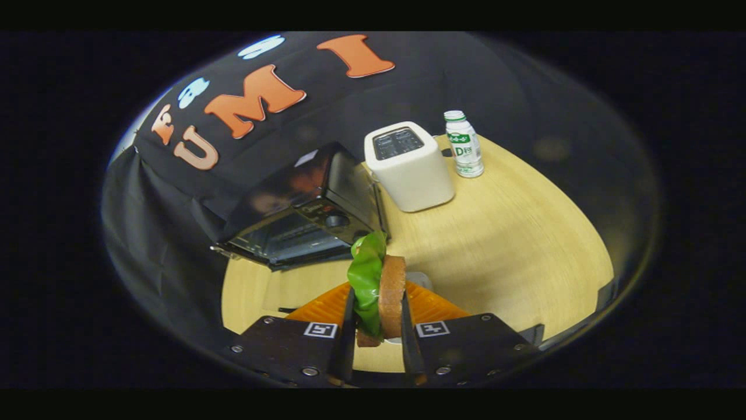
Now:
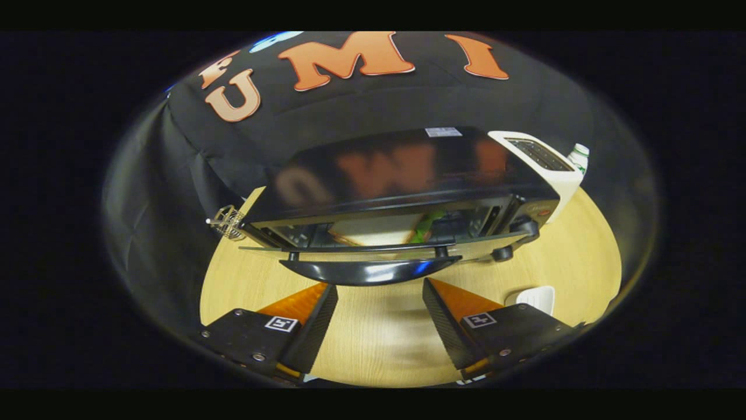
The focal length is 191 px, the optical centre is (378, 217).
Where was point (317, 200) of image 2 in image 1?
[237, 223]
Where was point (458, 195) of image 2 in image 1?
[274, 209]
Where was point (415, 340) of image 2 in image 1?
hidden
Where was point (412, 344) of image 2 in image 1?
hidden
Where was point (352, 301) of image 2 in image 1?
[287, 284]
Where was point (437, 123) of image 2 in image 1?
[349, 133]
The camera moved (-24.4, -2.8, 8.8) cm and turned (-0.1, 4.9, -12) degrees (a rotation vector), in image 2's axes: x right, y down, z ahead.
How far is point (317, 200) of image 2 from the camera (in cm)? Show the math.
Match in image 1: (237, 223)
Lens distortion: too large to triangulate
Estimated depth ~ 19.9 cm
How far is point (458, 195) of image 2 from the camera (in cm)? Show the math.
Match in image 1: (274, 209)
Lens distortion: too large to triangulate
Estimated depth ~ 15.9 cm
